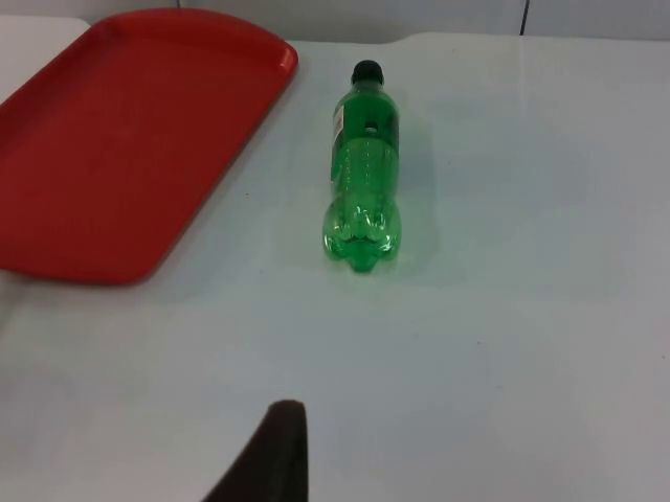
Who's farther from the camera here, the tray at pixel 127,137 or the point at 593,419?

tray at pixel 127,137

